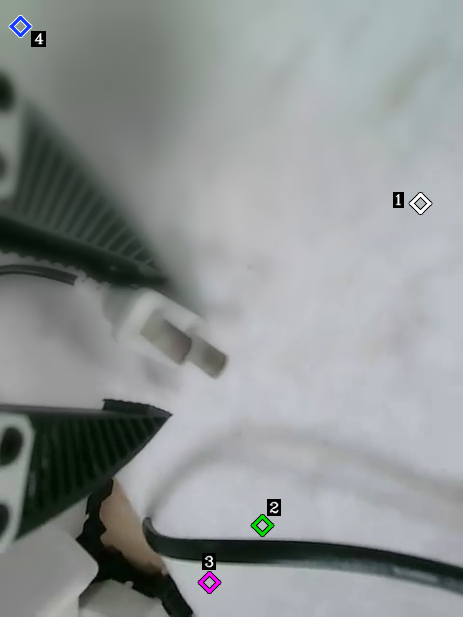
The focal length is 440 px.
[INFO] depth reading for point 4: 0.122 m
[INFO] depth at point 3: 0.156 m
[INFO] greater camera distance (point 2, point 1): point 2
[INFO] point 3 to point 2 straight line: 0.042 m
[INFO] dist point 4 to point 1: 0.118 m
